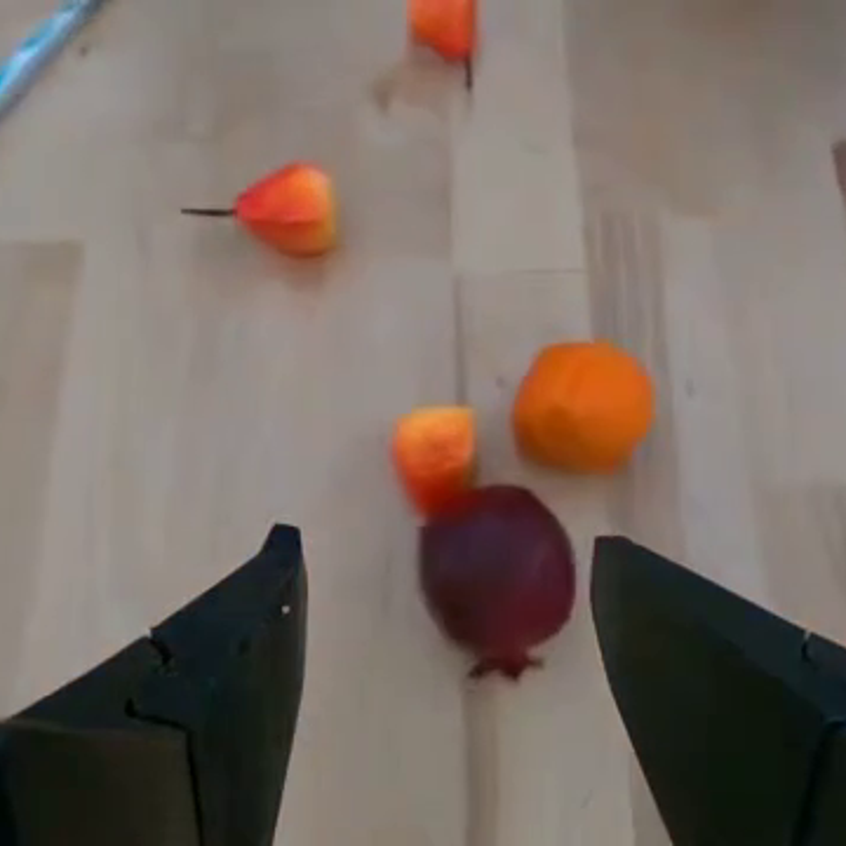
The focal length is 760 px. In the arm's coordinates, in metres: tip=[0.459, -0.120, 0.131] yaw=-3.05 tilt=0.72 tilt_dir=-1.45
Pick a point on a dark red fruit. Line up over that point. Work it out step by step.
Dark red fruit: pixel (499, 576)
Where the gripper would land: (421, 650)
Error right in the image ≈ 0.019 m
Error up in the image ≈ 0.014 m
Image right, in the arm's axes = (cos(yaw), sin(yaw)) = (cos(-3.05), sin(-3.05)) = (-0.996, -0.091)
Image up, in the arm's axes = (-sin(yaw), cos(yaw)) = (0.091, -0.996)
Move = error right * image right + error up * image up = 0.019 * (-0.996, -0.091) + 0.014 * (0.091, -0.996) = (-0.018, -0.016) m
New position = tip + move = (0.459, -0.120) + (-0.018, -0.016) = (0.441, -0.136) m
Length of the move = sqrt((-0.018)^2 + (-0.016)^2) = 0.024 m
Lined up to begin with (within 0.02 m)? 0.024 >= 0.02, so no
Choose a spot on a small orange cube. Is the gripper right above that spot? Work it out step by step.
Small orange cube: pixel (435, 447)
Where the gripper would land: (421, 650)
Error right in the image ≈ 0.004 m
Error up in the image ≈ 0.056 m
Image right, in the arm's axes = (cos(yaw), sin(yaw)) = (cos(-3.05), sin(-3.05)) = (-0.996, -0.091)
Image up, in the arm's axes = (-sin(yaw), cos(yaw)) = (0.091, -0.996)
Move = error right * image right + error up * image up = 0.004 * (-0.996, -0.091) + 0.056 * (0.091, -0.996) = (0.001, -0.056) m
New position = tip + move = (0.459, -0.120) + (0.001, -0.056) = (0.460, -0.176) m
Length of the move = sqrt(0.001^2 + (-0.056)^2) = 0.056 m
Lined up (within 0.02 m)? 0.056 >= 0.02, so no
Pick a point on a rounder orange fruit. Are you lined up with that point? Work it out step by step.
Rounder orange fruit: pixel (581, 405)
Where the gripper would land: (421, 650)
Error right in the image ≈ 0.046 m
Error up in the image ≈ 0.063 m
Image right, in the arm's axes = (cos(yaw), sin(yaw)) = (cos(-3.05), sin(-3.05)) = (-0.996, -0.091)
Image up, in the arm's axes = (-sin(yaw), cos(yaw)) = (0.091, -0.996)
Move = error right * image right + error up * image up = 0.046 * (-0.996, -0.091) + 0.063 * (0.091, -0.996) = (-0.040, -0.067) m
New position = tip + move = (0.459, -0.120) + (-0.040, -0.067) = (0.419, -0.187) m
Length of the move = sqrt((-0.040)^2 + (-0.067)^2) = 0.078 m
Lined up (within 0.02 m)? 0.078 >= 0.02, so no
